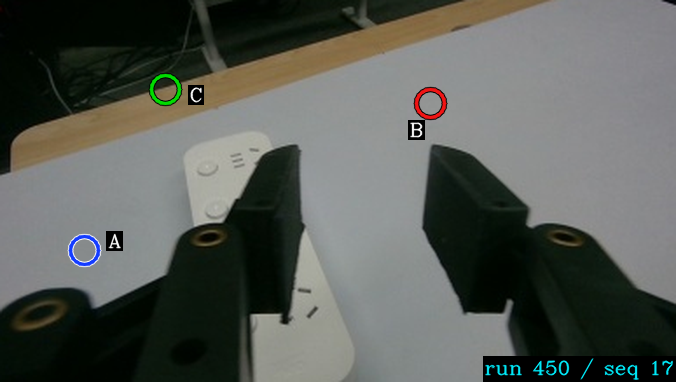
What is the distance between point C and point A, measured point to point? 23.7 cm
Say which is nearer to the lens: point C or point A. Point A
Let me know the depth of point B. 38.8 cm
